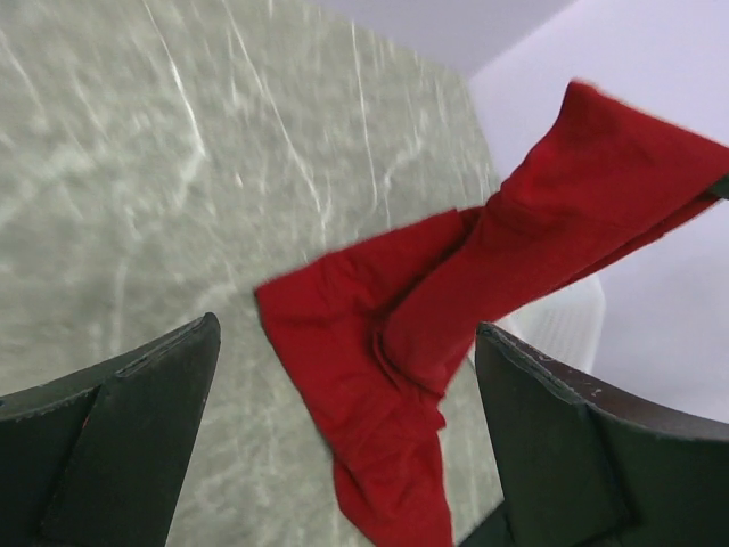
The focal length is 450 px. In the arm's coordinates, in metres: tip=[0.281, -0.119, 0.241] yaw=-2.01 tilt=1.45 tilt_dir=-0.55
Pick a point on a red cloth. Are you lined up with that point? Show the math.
Red cloth: pixel (370, 327)
Where the gripper would land if it went straight down: (129, 427)
Gap right in the picture ≈ 0.195 m
Gap up in the picture ≈ 0.123 m
Picture right, in the arm's axes = (cos(yaw), sin(yaw)) = (cos(-2.01), sin(-2.01)) = (-0.425, -0.905)
Picture up, in the arm's axes = (-sin(yaw), cos(yaw)) = (0.905, -0.425)
Move = gap right × picture right + gap up × picture up = 0.195 × (-0.425, -0.905) + 0.123 × (0.905, -0.425) = (0.028, -0.229) m
New position = tip + move = (0.281, -0.119) + (0.028, -0.229) = (0.309, -0.348) m
Distance to move = √(0.028² + (-0.229)²) = 0.231 m
Lined up (within 0.02 m)? 0.231 ≥ 0.02, so no
